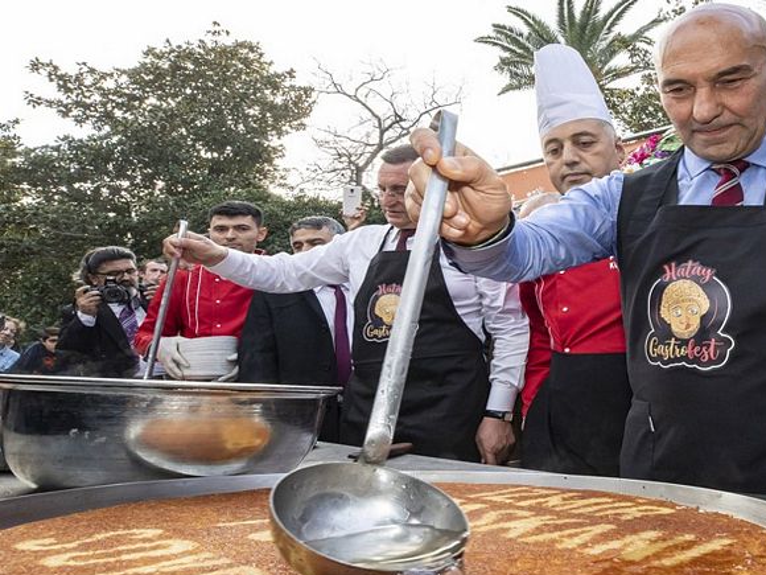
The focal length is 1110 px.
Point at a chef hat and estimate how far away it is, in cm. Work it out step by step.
Location: (565, 89)
Endpoints: (547, 45), (579, 119)
Apparent size = sqrt((579 - 547)^2 + (119 - 45)^2) = 81 px
Real size: about 20.7 cm
Distance = focal length * real size / apparent size = 1110 * 20.7 / 81 = 283.7 cm
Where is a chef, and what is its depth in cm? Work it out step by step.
Location: (576, 295)
Endpoints: (572, 49), (576, 473)
Apparent size = sqrt((576 - 572)^2 + (473 - 49)^2) = 424 px
Real size: about 103.6 cm
Distance = focal length * real size / apparent size = 1110 * 103.6 / 424 = 271.2 cm
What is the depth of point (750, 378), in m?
1.752
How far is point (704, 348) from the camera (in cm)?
178.0
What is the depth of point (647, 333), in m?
1.841
